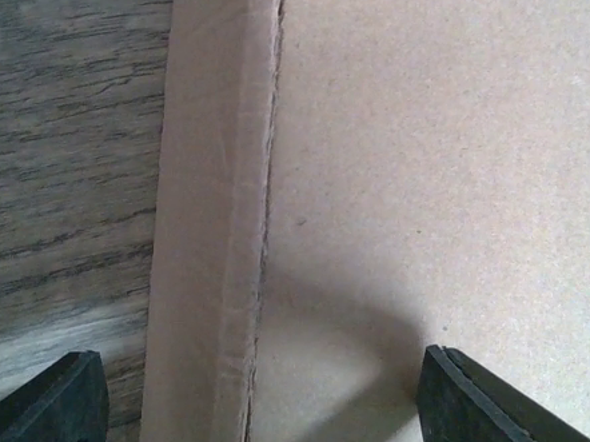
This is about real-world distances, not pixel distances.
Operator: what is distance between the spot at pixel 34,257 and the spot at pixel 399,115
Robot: 9.2 centimeters or so.
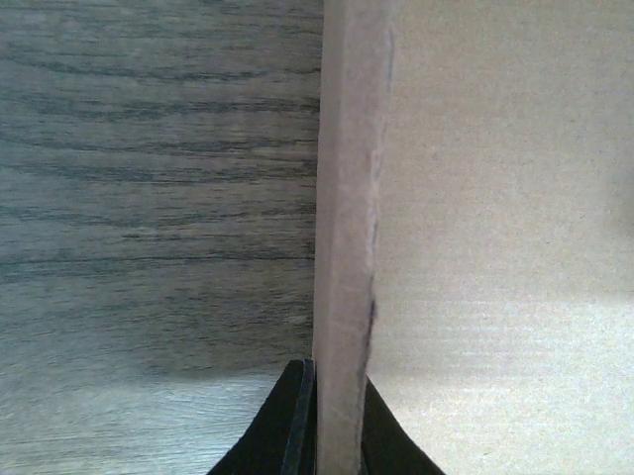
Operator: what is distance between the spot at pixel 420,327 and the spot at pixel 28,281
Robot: 11.1 centimeters or so.
